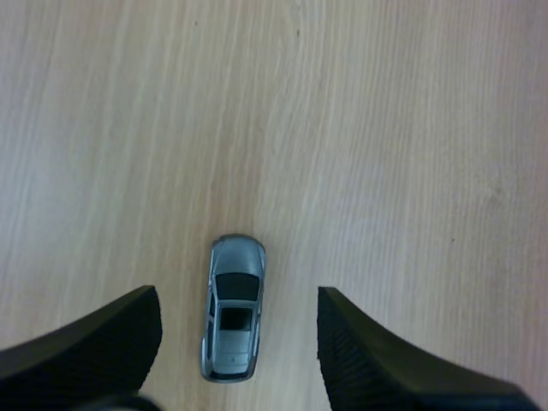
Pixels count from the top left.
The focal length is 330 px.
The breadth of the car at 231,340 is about 24 millimetres.
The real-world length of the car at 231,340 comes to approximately 66 millimetres.
